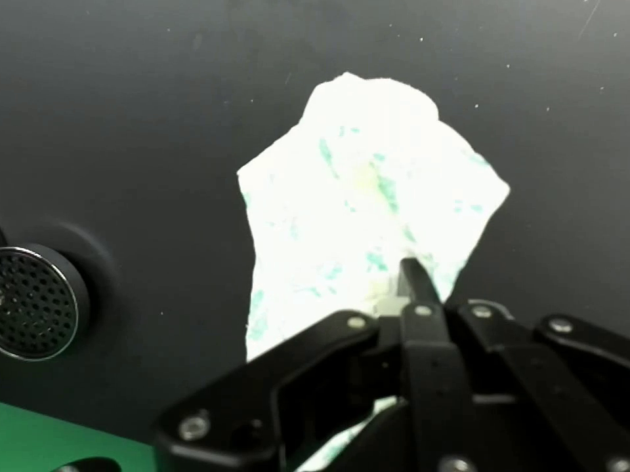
Am I right that the spot at pixel (306, 343) is closer to the camera than the round drip grid at (25, 301), or not? Write 1 for yes and 0 for no.
Answer: 1
Find the depth of the spot at pixel (63, 387).
Answer: 42.0 cm
Determine the distance from the spot at pixel (306, 343) to the round drip grid at (25, 301).
Answer: 33.7 cm
What's the camera's distance to the spot at pixel (183, 290)?
Answer: 37.9 cm
Need depth of the spot at pixel (248, 246) from the camera.
Answer: 36.2 cm
From this vantage point, how far off is the spot at pixel (289, 88)?
Answer: 32.9 cm
